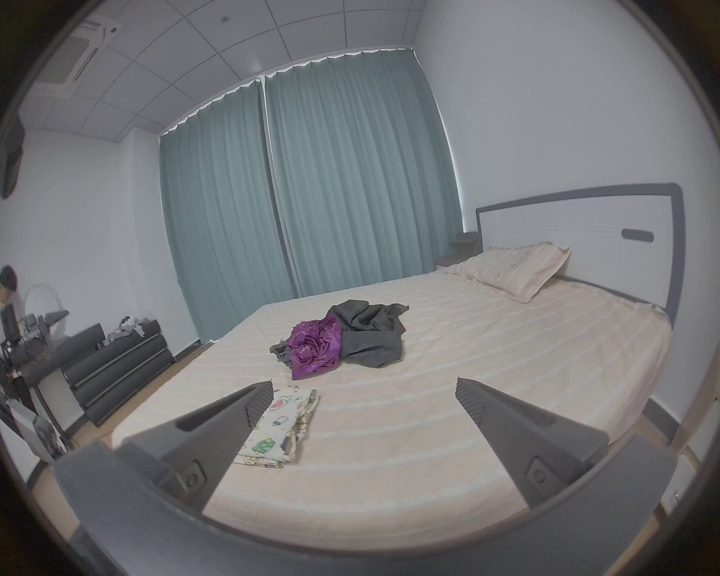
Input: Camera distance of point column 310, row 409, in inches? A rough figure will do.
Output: 16 inches or so.
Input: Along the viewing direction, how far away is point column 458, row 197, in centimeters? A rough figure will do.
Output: The camera is 169 centimeters from point column 458, row 197.
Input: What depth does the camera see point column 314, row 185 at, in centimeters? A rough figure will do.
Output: Estimated at 164 centimeters.
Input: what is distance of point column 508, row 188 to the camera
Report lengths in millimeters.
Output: I'd estimate 1026 millimeters.
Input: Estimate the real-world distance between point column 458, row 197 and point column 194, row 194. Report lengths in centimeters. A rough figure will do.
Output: Roughly 284 centimeters.
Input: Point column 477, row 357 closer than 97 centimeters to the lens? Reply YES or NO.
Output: YES.
